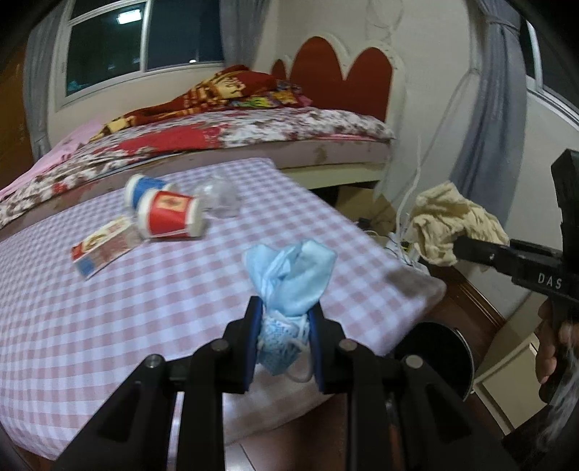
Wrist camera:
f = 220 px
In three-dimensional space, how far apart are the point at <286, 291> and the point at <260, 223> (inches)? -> 9.1 inches.
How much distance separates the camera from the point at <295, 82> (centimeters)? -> 133.9 centimeters.
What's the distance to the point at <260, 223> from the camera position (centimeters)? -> 32.3 centimeters.
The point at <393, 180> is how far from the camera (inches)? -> 39.8 inches.
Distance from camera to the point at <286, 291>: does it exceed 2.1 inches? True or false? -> True.
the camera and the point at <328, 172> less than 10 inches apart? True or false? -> False.
